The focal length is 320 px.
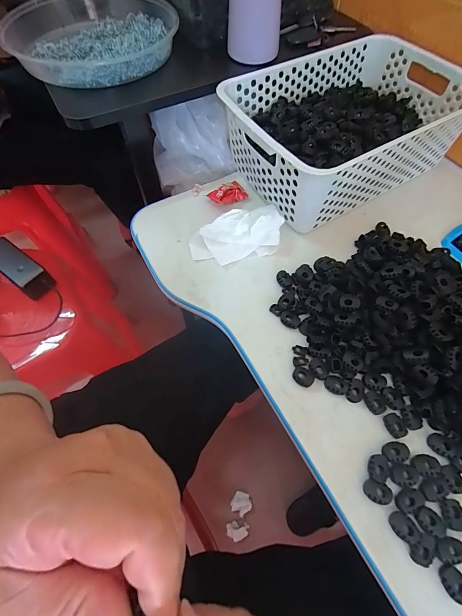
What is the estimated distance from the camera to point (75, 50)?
0.452m

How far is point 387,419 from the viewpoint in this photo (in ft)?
0.997

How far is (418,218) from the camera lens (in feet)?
1.406

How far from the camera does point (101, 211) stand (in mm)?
1382

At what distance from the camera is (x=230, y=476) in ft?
2.892

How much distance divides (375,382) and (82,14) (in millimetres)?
738

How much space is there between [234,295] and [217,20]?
1.429ft

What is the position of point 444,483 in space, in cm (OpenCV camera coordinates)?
(18.2, 14.9, 27.9)

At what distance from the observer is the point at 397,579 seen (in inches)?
10.34

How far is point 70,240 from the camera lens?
863mm

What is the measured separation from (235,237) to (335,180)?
0.136 metres

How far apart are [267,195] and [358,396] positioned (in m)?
0.273

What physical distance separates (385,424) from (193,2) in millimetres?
611

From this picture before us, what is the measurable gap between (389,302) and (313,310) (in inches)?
3.02

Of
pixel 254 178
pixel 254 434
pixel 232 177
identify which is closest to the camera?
pixel 254 178

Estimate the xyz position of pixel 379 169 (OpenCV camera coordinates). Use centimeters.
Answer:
(18.0, -16.8, 37.5)

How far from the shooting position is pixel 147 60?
1.385ft

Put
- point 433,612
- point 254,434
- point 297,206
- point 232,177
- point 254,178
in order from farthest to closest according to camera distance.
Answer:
point 254,434
point 232,177
point 254,178
point 297,206
point 433,612

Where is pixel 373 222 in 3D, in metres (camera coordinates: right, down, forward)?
(0.192, -0.115, 0.421)

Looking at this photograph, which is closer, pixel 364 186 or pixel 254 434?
pixel 364 186

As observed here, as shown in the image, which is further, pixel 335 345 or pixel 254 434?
pixel 254 434

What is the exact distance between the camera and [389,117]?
46.0 cm

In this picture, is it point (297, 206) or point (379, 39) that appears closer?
point (297, 206)
